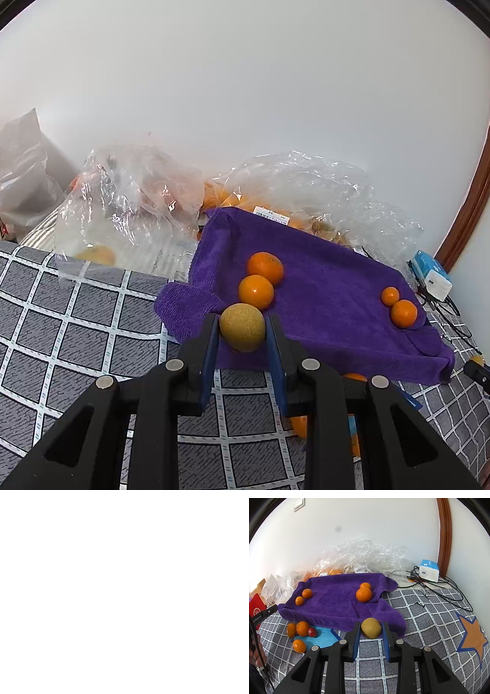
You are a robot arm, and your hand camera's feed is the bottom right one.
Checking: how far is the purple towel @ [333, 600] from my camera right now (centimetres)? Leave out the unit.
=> 26.7
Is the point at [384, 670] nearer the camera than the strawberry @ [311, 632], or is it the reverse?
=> point at [384, 670]
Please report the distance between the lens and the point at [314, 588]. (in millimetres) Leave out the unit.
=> 338
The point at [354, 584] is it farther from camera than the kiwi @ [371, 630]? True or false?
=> True
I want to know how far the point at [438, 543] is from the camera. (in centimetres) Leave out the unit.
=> 35.3
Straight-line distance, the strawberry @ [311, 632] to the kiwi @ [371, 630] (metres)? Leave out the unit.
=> 0.154
